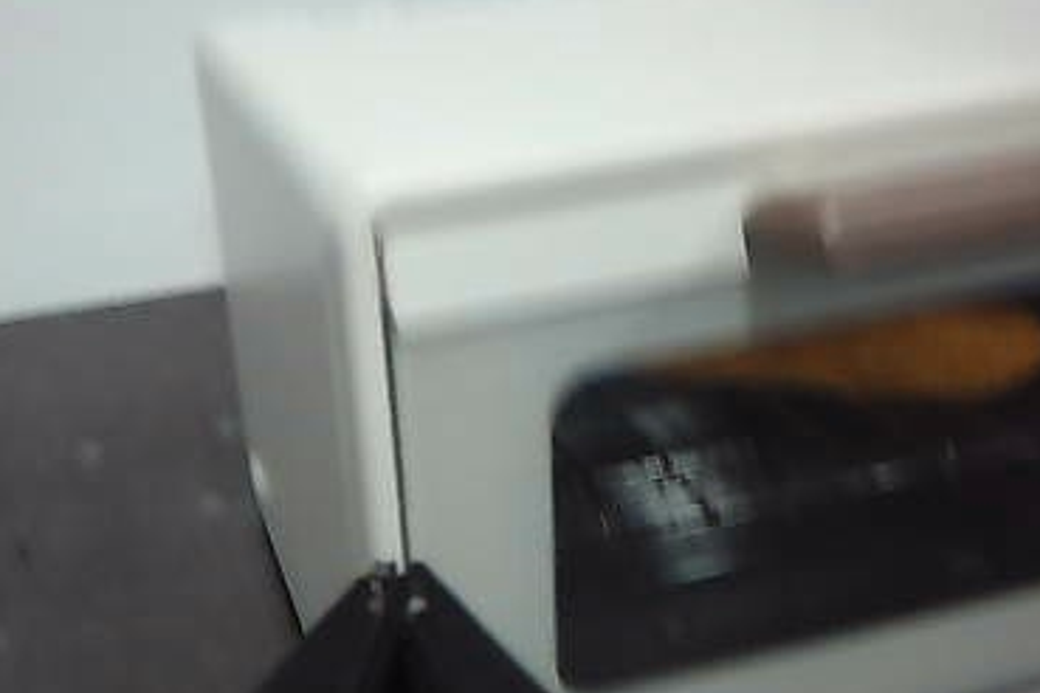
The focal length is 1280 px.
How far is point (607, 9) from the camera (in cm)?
38.6
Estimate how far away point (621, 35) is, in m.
0.348
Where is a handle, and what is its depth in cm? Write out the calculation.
Location: (999, 204)
Endpoints: (1007, 160), (1020, 240)
Size in pixels = √((1020 - 1007)² + (240 - 160)²) = 81 px
True size ≈ 1.6 cm
Depth = focal length · true size / size in pixels = 1280 · 1.6 / 81 = 25.3 cm
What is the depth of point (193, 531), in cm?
51.4
